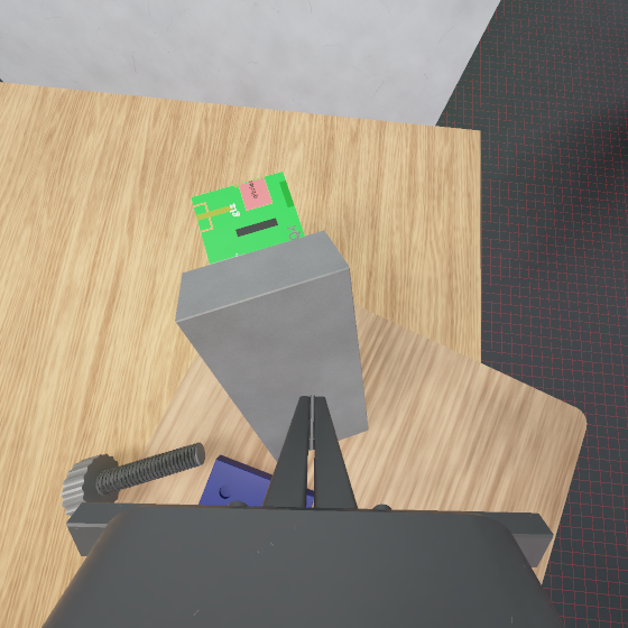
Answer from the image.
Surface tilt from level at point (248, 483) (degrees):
0°
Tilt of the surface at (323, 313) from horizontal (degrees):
52°
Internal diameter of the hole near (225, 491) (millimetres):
9 millimetres
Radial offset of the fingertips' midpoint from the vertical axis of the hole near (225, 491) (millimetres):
98 millimetres
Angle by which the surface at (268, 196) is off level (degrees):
0°
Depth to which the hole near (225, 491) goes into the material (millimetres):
3 millimetres
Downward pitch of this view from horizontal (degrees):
80°
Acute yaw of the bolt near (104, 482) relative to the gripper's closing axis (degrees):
17°
